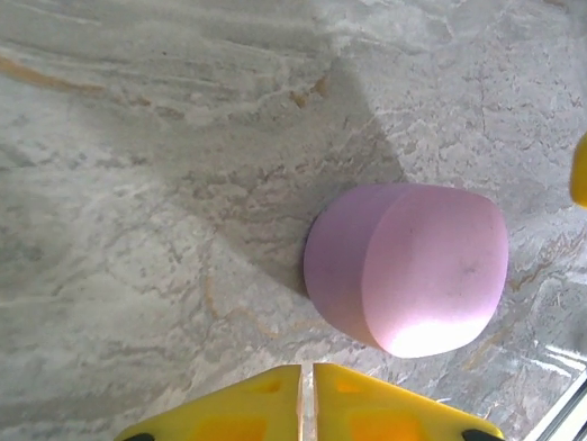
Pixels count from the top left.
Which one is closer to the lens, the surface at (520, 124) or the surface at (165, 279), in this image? The surface at (165, 279).
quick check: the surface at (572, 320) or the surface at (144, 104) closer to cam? The surface at (144, 104).
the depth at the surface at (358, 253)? Roughly 9.1 centimetres.
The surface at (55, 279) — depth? Roughly 7.6 centimetres.
